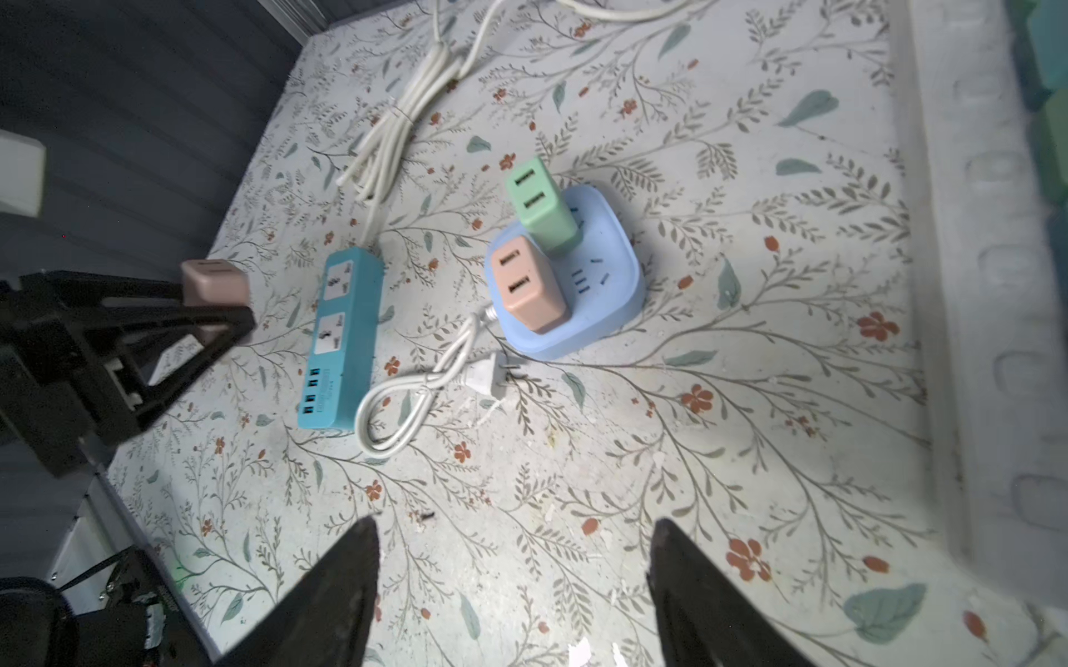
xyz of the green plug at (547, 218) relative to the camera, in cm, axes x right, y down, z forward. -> (1.8, -5.7, 21.4)
